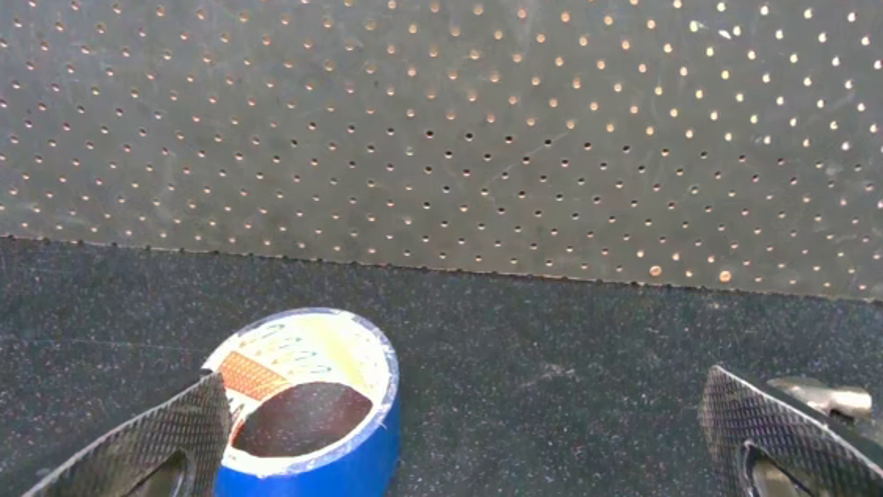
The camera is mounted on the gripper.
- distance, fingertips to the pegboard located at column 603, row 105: 0.259 metres.
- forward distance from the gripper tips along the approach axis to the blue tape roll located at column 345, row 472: 0.054 metres.
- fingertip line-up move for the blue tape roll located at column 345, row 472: 0.048 metres left and 0.106 metres down.
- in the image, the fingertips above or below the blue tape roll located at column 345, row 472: Above.
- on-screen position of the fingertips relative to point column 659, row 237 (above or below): Below.
